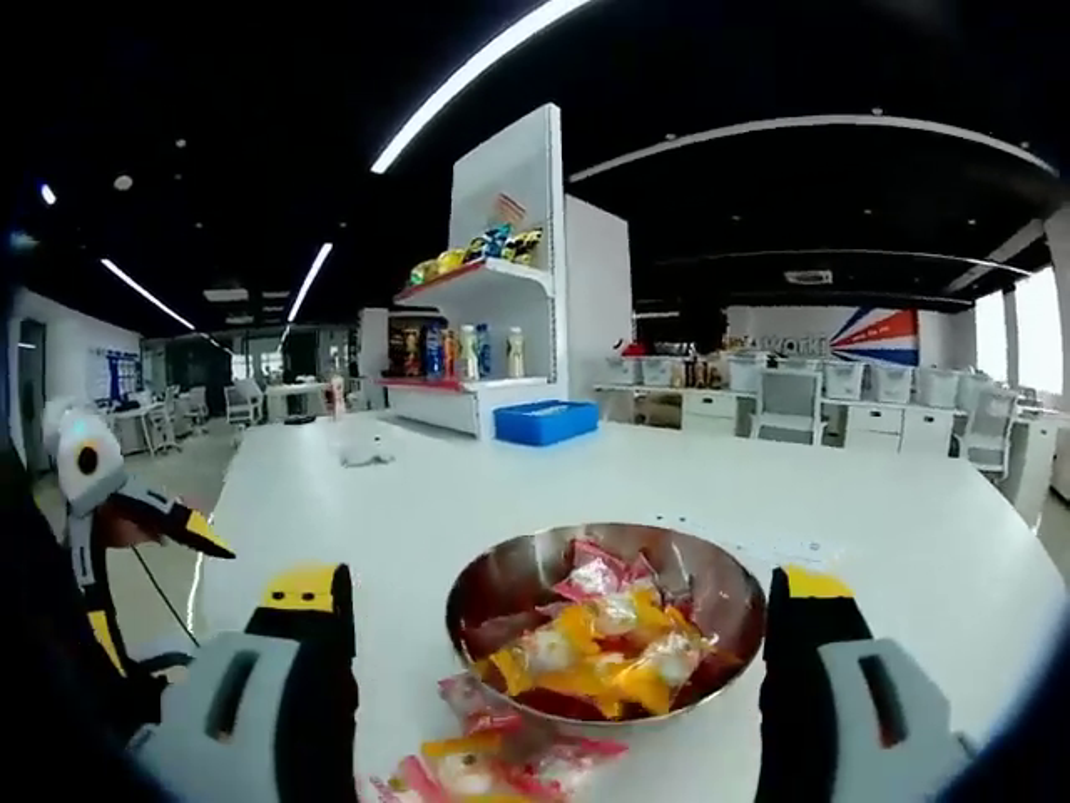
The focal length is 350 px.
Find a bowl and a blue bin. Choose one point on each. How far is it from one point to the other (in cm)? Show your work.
Bowl: pixel (606, 623), depth: about 18.9 cm
Blue bin: pixel (547, 422), depth: about 93.6 cm
Offset across the image: about 9.7 cm
Depth offset = 93.6 - 18.9 = 74.7 cm
Total distance = sqrt(offset across the image^2 + depth offset^2) = sqrt(9.7^2 + 74.7^2) = 75.3 cm
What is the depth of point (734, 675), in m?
0.11
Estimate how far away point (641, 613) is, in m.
0.19
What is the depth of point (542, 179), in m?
1.16
